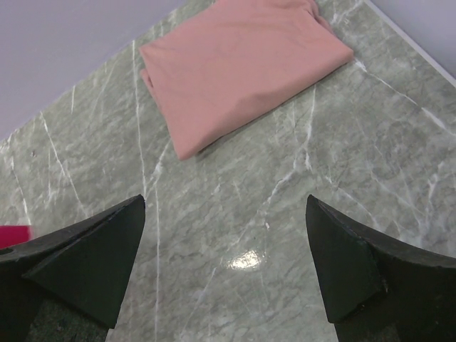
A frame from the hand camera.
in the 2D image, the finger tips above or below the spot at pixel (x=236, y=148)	Below.
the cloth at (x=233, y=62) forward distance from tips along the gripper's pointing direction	0.28 m.
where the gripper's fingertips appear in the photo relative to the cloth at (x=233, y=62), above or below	Below.
